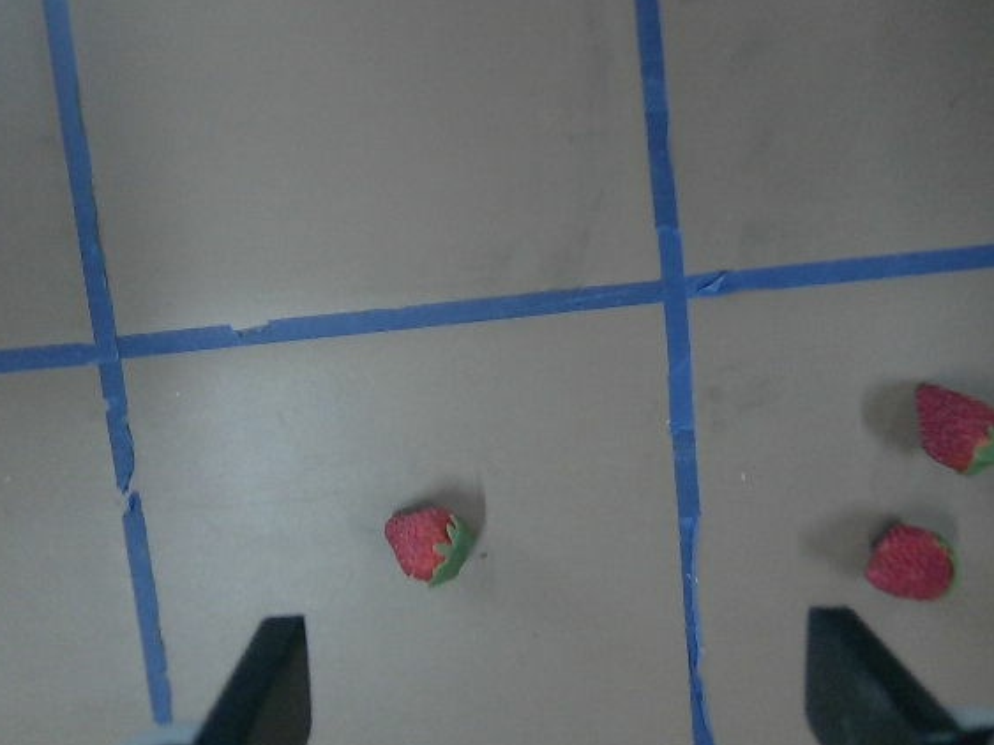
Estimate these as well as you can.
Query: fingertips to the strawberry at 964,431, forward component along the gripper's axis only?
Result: 172 millimetres
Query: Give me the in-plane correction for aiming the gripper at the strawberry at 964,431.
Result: 177 millimetres to the right, 2 millimetres up
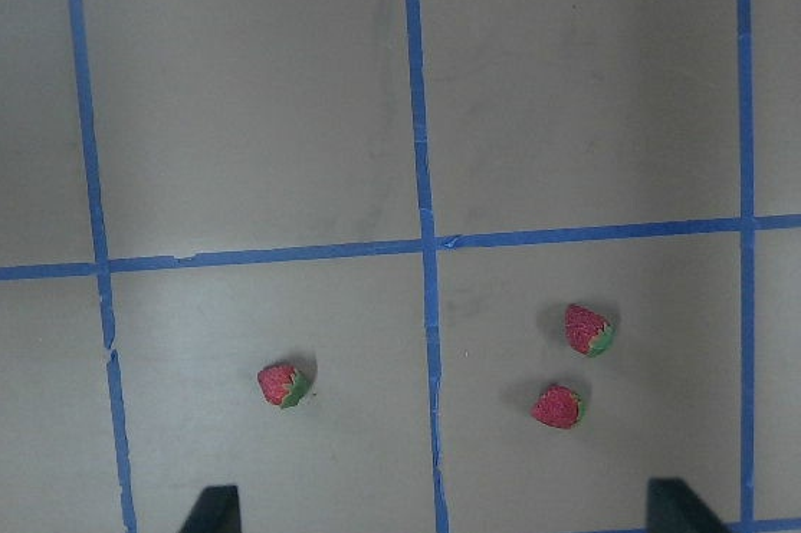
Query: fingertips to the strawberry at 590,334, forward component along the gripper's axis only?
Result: 312 millimetres
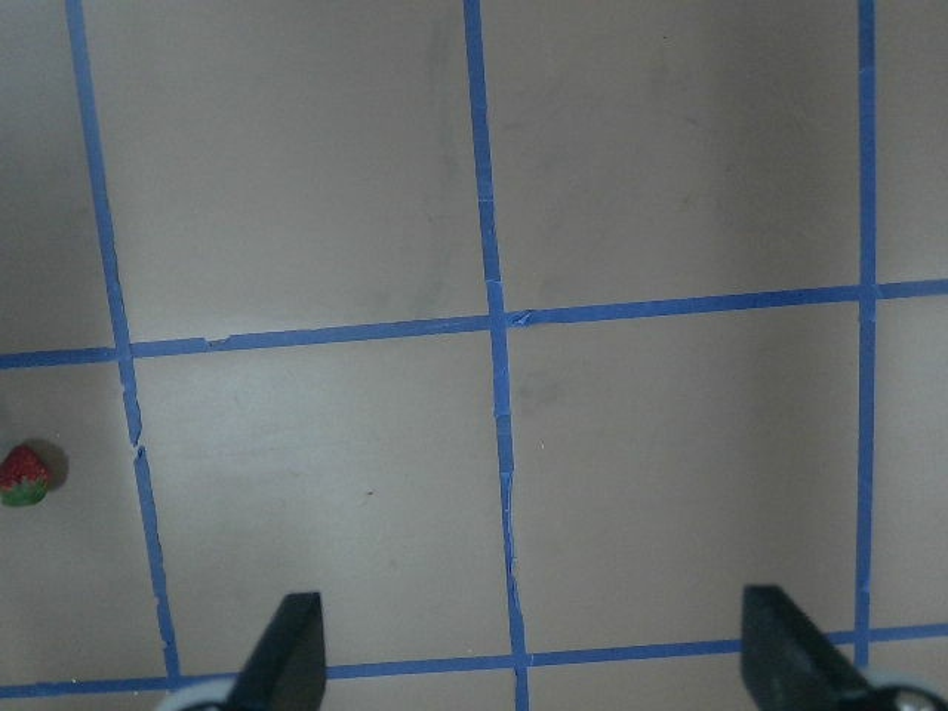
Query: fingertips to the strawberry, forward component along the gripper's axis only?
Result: 271 millimetres
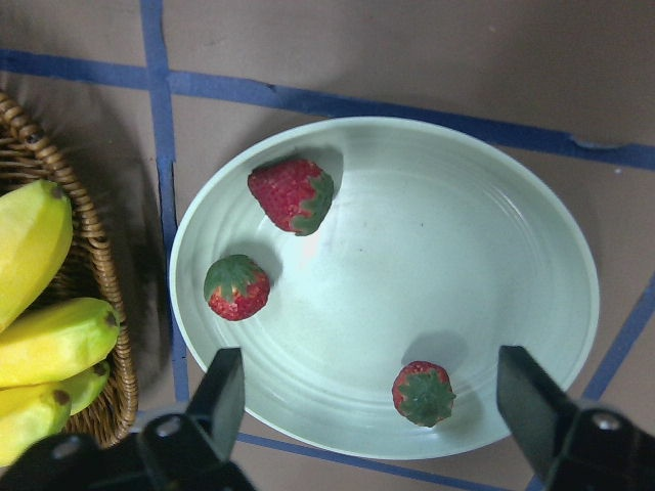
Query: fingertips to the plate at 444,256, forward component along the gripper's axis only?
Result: 69 millimetres
